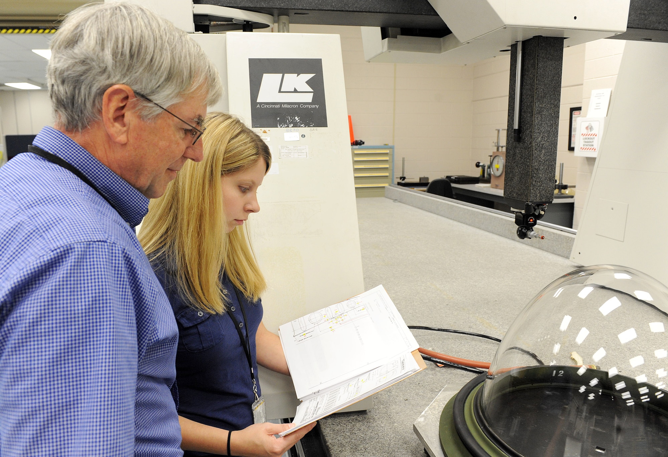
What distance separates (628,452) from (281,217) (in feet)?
2.82

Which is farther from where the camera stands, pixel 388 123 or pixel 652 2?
pixel 388 123

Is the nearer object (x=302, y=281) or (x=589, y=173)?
(x=302, y=281)

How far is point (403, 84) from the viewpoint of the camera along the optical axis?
274 inches

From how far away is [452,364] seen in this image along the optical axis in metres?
1.35

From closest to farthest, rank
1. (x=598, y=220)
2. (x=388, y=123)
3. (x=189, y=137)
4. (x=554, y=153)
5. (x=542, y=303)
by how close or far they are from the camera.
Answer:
(x=189, y=137), (x=542, y=303), (x=554, y=153), (x=598, y=220), (x=388, y=123)

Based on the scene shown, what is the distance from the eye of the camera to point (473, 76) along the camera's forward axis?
23.5 ft

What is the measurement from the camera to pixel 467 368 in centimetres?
132

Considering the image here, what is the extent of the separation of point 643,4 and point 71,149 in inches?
55.8

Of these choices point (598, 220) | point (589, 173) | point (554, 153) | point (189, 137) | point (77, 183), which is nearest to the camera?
point (77, 183)

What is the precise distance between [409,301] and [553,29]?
117 centimetres

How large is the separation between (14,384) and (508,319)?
1.60 metres

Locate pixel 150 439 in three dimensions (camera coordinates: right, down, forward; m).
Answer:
(-0.22, 0.26, 0.55)

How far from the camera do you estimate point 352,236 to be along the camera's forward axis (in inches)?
48.3

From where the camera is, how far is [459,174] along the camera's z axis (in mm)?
7312

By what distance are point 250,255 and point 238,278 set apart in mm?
73

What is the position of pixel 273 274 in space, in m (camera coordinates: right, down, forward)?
(-0.16, 0.12, 1.21)

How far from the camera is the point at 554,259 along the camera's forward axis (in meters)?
2.39

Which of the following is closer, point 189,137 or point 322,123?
point 189,137

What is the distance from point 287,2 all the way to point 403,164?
5.98 metres

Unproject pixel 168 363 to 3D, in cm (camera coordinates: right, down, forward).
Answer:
(-20, 17, 56)

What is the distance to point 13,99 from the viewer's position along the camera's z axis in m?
6.98

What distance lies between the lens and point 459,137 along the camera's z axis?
729cm
